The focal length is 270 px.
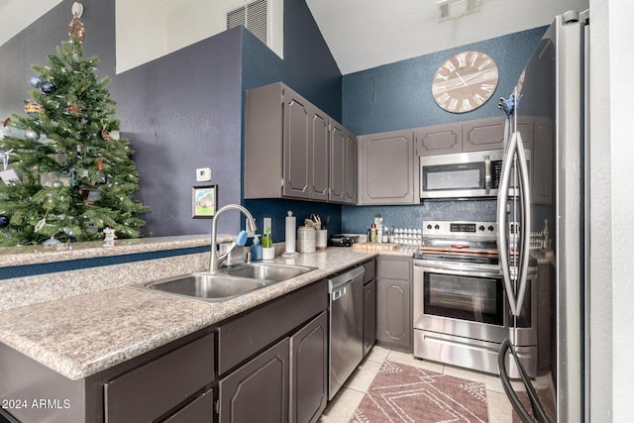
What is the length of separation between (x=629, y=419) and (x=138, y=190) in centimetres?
335

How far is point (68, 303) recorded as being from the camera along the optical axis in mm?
1031

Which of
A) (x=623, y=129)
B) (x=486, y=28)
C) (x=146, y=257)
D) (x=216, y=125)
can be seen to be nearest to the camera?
(x=623, y=129)

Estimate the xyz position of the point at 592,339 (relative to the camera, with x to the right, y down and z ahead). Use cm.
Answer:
(65, 30, 65)

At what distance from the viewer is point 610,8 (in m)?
0.57

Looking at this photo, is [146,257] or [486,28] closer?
[146,257]

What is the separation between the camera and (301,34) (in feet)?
9.55

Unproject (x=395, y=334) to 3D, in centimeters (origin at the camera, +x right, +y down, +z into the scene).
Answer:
(73, 114, 254)

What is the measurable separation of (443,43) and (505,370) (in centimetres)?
328

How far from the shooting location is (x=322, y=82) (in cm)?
328

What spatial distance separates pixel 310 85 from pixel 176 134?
1498 millimetres

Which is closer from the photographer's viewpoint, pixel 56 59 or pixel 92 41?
pixel 56 59

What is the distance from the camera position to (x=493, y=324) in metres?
2.14

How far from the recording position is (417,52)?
10.7 ft

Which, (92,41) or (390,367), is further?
(92,41)

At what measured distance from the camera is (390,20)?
9.81 feet

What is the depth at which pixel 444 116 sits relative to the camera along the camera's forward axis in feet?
10.5

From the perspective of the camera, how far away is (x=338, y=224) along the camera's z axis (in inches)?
140

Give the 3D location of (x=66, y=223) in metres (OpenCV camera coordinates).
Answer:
(-1.66, 0.08, 1.82)

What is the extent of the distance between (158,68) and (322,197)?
6.52ft

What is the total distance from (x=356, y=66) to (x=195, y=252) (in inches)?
124

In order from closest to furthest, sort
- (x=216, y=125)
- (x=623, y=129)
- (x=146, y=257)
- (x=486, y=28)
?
(x=623, y=129) < (x=146, y=257) < (x=216, y=125) < (x=486, y=28)

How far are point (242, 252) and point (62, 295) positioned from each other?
99cm
